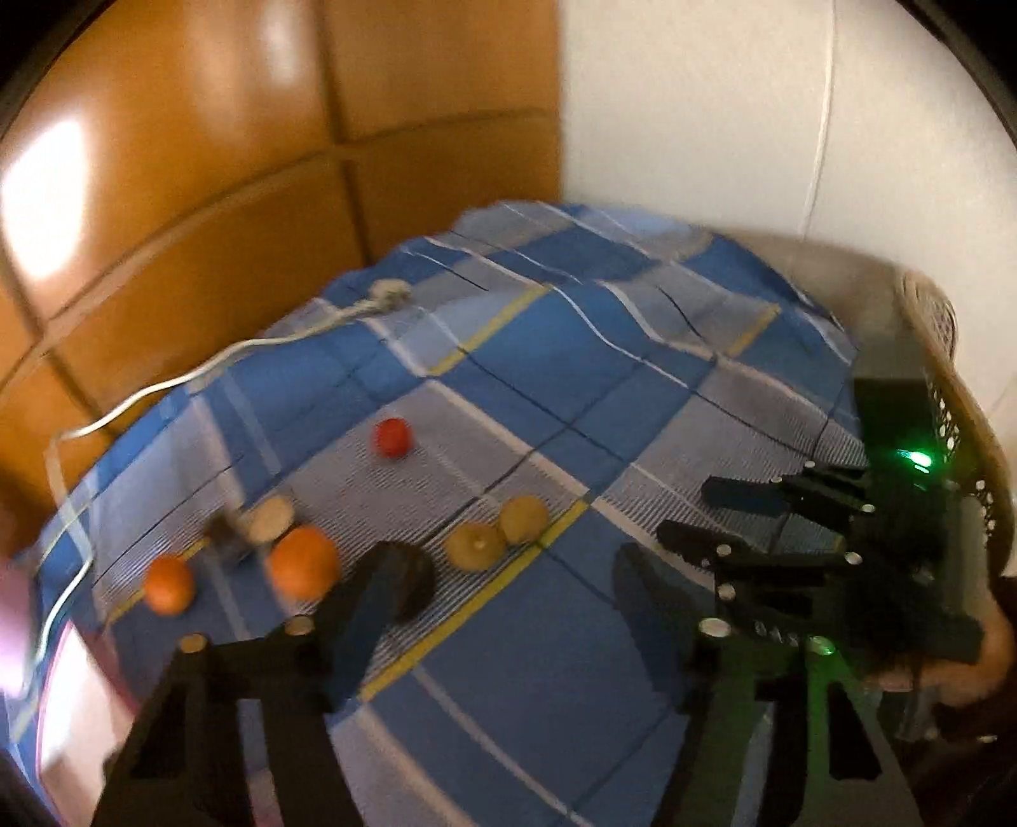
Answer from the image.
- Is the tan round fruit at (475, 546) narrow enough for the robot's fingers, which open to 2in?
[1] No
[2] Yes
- 2
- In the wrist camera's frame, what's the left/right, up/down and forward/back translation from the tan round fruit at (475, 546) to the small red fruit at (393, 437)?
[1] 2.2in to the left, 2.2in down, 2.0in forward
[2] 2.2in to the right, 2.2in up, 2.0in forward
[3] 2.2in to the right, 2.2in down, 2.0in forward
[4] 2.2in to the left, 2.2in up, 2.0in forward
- 4
